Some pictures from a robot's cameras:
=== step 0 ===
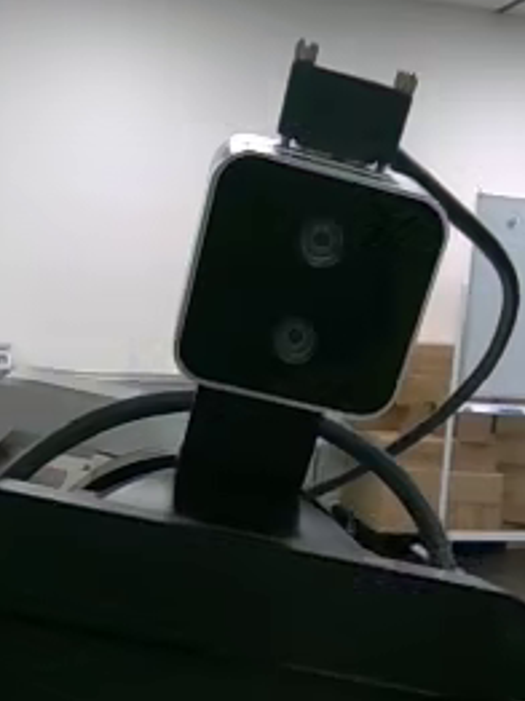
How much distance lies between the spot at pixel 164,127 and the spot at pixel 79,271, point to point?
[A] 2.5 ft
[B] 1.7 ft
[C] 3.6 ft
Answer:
[A] 2.5 ft
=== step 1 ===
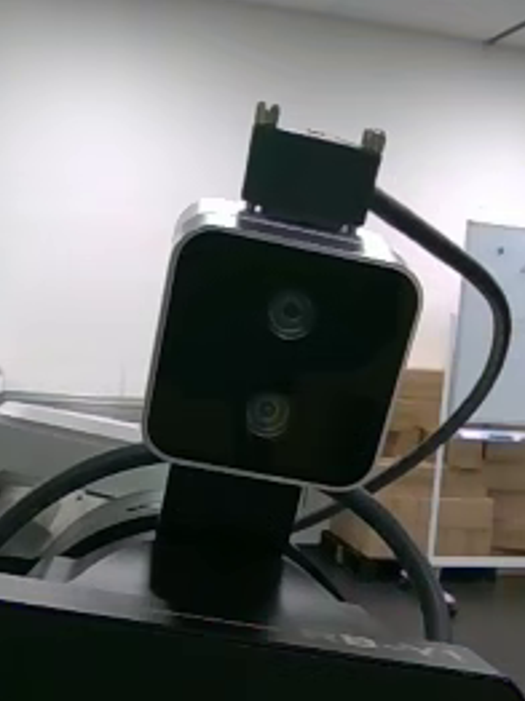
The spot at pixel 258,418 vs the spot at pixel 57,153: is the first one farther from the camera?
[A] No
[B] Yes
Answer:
[A] No
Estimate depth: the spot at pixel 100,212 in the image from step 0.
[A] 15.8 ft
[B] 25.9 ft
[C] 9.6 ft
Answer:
[A] 15.8 ft
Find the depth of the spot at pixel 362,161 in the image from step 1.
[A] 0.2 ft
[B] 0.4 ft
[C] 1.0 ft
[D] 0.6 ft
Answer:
[D] 0.6 ft
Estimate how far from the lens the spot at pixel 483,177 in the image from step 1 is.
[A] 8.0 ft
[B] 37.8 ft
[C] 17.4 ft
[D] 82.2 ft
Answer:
[C] 17.4 ft
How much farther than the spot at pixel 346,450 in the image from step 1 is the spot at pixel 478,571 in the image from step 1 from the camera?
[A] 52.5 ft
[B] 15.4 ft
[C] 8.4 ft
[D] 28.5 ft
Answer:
[B] 15.4 ft
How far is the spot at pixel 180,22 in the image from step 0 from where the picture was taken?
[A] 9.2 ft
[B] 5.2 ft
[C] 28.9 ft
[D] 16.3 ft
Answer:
[D] 16.3 ft
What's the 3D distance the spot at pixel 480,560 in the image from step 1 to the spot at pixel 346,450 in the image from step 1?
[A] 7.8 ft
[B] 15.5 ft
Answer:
[B] 15.5 ft
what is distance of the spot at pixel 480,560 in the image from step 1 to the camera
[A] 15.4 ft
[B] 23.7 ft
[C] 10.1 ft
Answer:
[A] 15.4 ft
